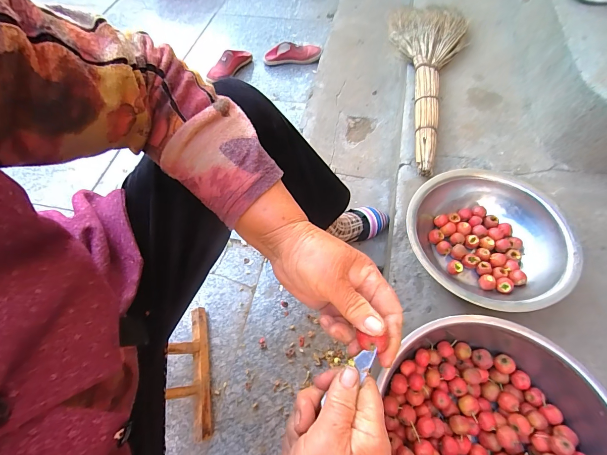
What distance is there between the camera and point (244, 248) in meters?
0.848

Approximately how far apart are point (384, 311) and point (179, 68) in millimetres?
287

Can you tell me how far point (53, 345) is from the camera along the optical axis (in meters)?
0.207

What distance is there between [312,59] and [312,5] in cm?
55.6

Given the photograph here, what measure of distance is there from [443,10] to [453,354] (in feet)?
3.643

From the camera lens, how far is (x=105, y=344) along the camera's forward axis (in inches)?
9.55

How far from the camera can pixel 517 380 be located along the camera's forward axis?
44.3cm

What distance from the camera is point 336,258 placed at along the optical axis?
25.2 cm

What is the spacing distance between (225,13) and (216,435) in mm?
1863

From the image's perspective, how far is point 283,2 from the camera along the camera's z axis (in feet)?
5.338

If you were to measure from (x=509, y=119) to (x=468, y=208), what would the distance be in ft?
1.134

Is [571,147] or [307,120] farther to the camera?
[307,120]

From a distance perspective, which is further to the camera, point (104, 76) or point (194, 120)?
point (194, 120)

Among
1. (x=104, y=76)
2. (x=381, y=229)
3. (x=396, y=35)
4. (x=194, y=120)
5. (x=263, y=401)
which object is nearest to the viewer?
(x=104, y=76)

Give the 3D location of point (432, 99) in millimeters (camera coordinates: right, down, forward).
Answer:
(331, -328, 781)

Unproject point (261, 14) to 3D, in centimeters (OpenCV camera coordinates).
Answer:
(-21.3, -108.6, 155.5)

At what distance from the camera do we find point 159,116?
0.895ft

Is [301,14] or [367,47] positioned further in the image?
[301,14]

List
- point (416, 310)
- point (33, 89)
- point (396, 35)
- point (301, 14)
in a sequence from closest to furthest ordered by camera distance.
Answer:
point (33, 89), point (416, 310), point (396, 35), point (301, 14)

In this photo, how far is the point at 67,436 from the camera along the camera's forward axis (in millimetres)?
194

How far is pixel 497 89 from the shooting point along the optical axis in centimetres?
84.7

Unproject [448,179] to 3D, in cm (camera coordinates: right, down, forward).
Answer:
(29.0, -9.7, 61.1)

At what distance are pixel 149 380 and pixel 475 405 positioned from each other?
0.452 meters
